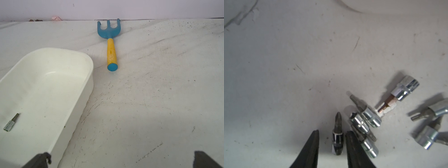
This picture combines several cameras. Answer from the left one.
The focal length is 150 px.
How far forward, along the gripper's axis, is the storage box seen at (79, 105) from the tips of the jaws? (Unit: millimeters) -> 148mm
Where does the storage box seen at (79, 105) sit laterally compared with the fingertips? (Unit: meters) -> 0.069m to the left
